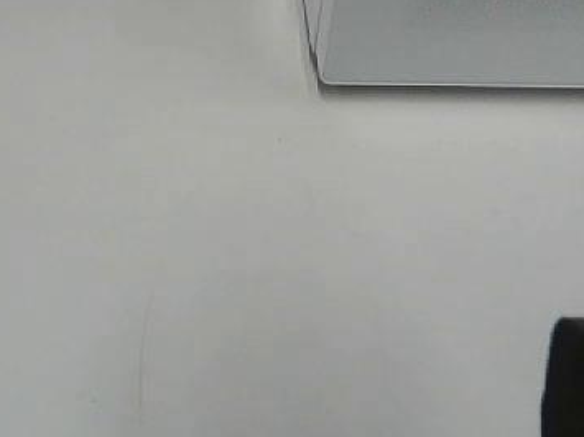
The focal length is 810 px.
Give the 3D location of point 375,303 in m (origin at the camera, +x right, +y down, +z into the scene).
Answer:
(0.043, 0.044, 0.434)

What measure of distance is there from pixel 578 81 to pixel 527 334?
19.0 cm

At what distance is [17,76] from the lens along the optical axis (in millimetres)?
522

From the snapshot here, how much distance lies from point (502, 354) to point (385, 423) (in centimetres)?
7.4

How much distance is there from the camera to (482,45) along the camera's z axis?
50.6 centimetres

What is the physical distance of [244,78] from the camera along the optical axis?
0.54 meters

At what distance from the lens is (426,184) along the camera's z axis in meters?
0.49

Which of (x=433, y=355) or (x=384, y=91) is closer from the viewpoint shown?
(x=433, y=355)

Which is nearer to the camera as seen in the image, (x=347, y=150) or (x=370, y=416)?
(x=370, y=416)

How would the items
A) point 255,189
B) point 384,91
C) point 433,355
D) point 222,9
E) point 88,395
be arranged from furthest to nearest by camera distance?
point 222,9
point 384,91
point 255,189
point 433,355
point 88,395

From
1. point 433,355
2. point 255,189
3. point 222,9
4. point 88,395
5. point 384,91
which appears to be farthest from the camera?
point 222,9

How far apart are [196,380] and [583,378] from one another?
0.979 feet

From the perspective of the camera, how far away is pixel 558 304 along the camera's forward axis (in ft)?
1.46

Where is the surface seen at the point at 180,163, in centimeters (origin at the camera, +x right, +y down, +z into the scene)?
(-6.7, -3.3, 48.5)

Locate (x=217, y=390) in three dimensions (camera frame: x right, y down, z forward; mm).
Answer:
(-36, 82, 393)

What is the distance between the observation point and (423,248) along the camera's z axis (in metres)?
0.46

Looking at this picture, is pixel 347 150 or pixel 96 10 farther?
pixel 96 10

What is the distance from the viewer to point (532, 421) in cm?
40.1

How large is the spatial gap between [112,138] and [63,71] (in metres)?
0.07

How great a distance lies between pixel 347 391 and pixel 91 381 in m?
0.12

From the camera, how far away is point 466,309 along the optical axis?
43.7 cm

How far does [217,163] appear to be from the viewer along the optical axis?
488 mm

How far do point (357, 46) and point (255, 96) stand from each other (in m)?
0.08
